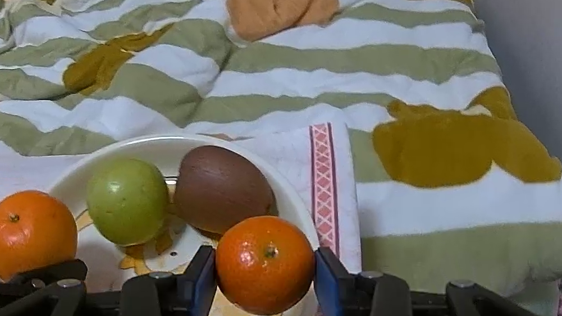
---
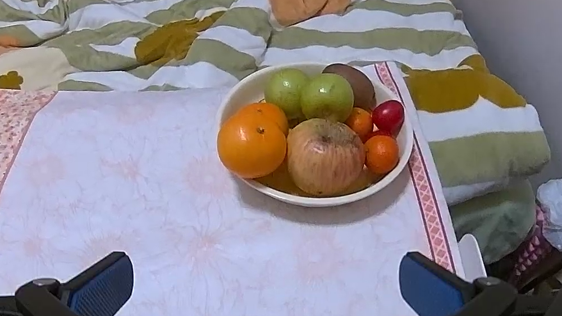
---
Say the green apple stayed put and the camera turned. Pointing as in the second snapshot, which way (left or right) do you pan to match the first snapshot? Right
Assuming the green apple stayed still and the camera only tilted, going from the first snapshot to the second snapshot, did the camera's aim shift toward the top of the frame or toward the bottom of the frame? Toward the bottom of the frame
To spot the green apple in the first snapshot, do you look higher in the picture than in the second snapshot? No
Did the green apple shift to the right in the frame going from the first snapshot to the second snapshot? Yes
